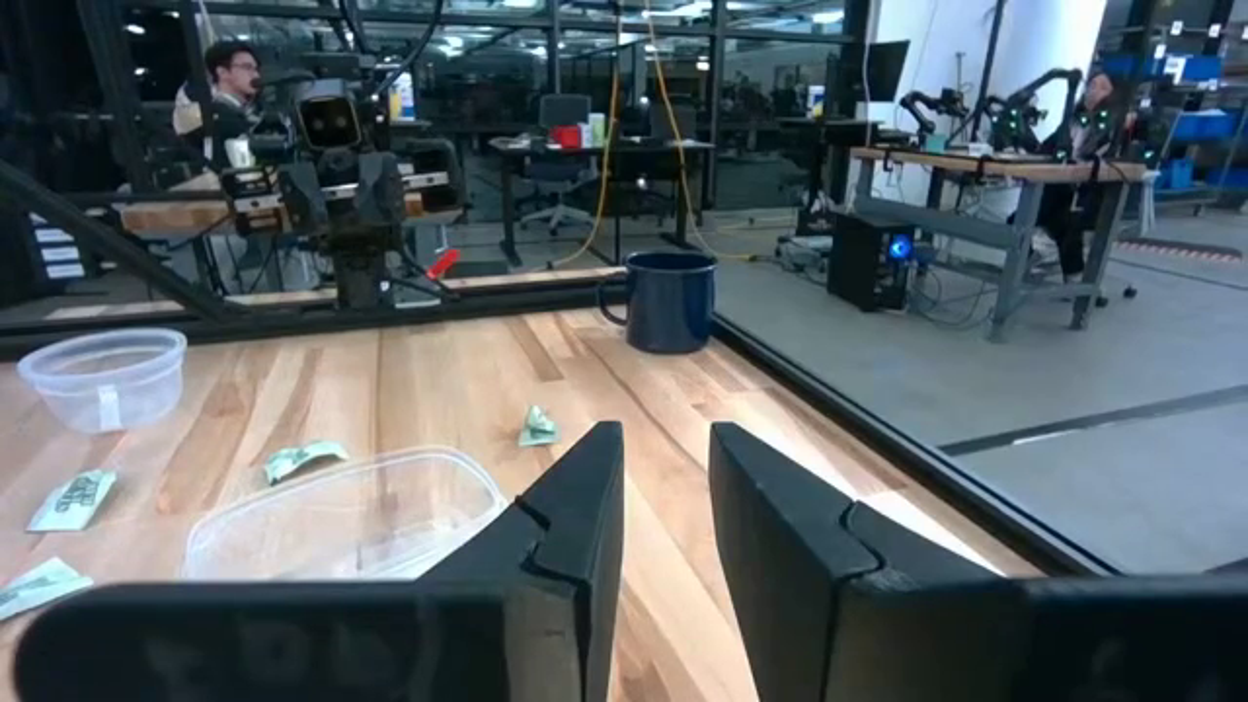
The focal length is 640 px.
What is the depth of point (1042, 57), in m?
3.742
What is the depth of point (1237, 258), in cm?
420.0
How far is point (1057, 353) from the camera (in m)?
2.749
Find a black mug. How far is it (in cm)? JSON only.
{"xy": [669, 281], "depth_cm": 63.0}
